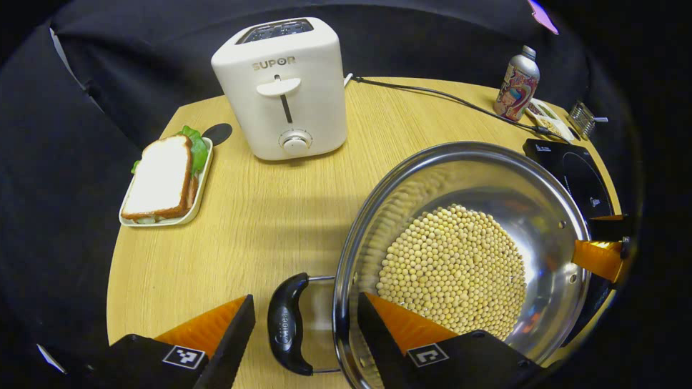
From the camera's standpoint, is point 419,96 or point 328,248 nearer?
point 328,248

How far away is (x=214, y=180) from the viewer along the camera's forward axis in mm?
249

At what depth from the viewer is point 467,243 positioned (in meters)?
0.20

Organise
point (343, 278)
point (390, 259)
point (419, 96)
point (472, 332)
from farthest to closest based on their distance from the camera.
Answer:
1. point (419, 96)
2. point (390, 259)
3. point (343, 278)
4. point (472, 332)

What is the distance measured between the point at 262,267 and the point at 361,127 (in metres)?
0.23

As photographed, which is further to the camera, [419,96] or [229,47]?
[419,96]

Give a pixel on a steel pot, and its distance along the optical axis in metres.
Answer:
[467, 178], 0.198 metres

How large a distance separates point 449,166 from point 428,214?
0.06m

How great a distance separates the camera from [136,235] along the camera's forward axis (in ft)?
0.64

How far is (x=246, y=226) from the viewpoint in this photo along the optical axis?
0.22 metres

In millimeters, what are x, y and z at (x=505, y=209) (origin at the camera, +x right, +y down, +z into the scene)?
(177, 15, 207)

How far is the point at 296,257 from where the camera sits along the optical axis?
7.92 inches

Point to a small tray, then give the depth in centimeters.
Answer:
(189, 216), 20.3 centimeters

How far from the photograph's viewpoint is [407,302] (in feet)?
0.56

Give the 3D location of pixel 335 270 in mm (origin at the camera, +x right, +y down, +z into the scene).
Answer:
(-8, 78, 196)

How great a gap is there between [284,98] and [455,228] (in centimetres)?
21.6

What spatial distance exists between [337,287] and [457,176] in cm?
15.3

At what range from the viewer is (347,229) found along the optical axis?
0.22 meters

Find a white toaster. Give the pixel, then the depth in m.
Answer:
(282, 86), 0.170 m

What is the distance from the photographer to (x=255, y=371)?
0.13 meters
